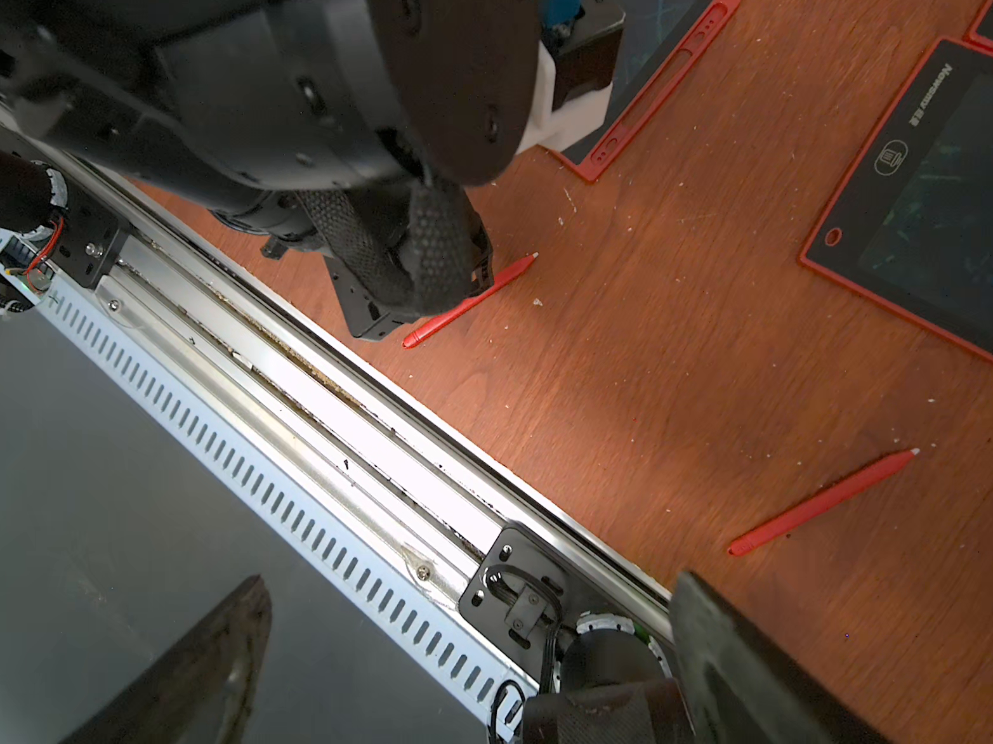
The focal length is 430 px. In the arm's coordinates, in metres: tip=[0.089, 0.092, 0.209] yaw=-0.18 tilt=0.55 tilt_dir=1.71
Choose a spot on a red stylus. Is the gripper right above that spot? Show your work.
Red stylus: at (889, 465)
Going straight down, the gripper lands at: (536, 457)
Offset right in the image ≈ 0.205 m
Offset up in the image ≈ 0.004 m
Image right, in the arm's axes = (cos(yaw), sin(yaw)) = (cos(-0.18), sin(-0.18)) = (0.984, -0.179)
Image up, in the arm's axes = (-sin(yaw), cos(yaw)) = (0.179, 0.984)
Move = offset right · image right + offset up · image up = 0.205 · (0.984, -0.179) + 0.004 · (0.179, 0.984) = (0.202, -0.033) m
Goal = tip + move = (0.089, 0.092) + (0.202, -0.033) = (0.291, 0.059) m
Length of the move = √(0.202² + (-0.033)²) = 0.205 m
Lined up (within 0.02 m)? 0.205 ≥ 0.02, so no
